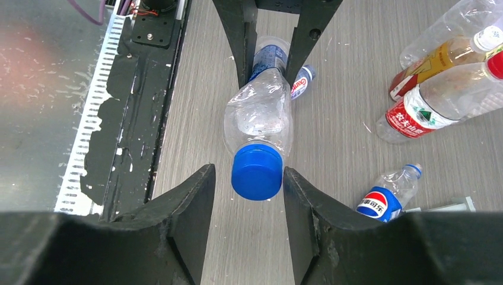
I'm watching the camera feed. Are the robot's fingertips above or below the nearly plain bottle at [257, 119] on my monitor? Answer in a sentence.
The robot's fingertips appear below the nearly plain bottle at [257, 119] in the picture.
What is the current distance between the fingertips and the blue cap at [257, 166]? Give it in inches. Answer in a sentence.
The distance from the fingertips to the blue cap at [257, 166] is 0.4 in.
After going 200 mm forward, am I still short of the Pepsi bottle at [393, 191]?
No.
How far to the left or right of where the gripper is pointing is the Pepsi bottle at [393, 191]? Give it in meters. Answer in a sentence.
Centering the tool tip on the Pepsi bottle at [393, 191] calls for a sideways translation of 0.236 m right.
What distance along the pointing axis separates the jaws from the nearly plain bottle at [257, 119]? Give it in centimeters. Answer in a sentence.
Projected onto the approach axis, the distance from the fingertips to the nearly plain bottle at [257, 119] comes to 4.1 cm.
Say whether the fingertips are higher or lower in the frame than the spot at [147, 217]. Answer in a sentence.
The fingertips are higher in the frame.
